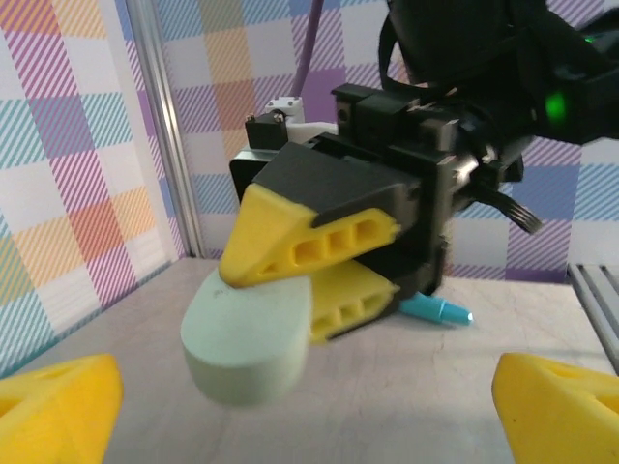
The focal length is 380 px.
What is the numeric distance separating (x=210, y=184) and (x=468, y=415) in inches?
25.47

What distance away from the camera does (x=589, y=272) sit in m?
0.583

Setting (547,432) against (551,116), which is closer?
(547,432)

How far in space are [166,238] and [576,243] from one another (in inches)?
30.18

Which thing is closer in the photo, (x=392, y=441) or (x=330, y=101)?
(x=392, y=441)

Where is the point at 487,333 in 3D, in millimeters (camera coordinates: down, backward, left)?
(127, -474, -231)

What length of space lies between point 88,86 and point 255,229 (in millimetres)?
660

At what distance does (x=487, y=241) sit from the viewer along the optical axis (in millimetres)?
649

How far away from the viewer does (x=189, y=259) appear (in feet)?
2.641

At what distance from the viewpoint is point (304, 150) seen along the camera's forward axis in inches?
6.25

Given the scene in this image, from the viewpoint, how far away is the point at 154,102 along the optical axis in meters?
0.760

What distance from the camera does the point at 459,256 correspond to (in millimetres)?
677

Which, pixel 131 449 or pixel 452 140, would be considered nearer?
pixel 452 140

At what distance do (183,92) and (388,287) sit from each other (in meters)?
0.729

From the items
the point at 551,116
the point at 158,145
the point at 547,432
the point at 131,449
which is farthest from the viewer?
the point at 158,145

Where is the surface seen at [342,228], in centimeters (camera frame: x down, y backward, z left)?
(-0.2, -13.3, -1.4)

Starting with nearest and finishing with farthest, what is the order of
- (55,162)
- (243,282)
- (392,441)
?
(243,282)
(392,441)
(55,162)

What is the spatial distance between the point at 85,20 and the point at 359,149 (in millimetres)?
682

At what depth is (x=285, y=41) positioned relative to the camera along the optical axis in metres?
0.653

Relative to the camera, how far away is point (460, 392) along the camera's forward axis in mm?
392

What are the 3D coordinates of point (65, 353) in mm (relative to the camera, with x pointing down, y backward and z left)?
(171, -536, 340)

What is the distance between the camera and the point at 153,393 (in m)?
0.440

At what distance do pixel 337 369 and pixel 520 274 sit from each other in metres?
0.402
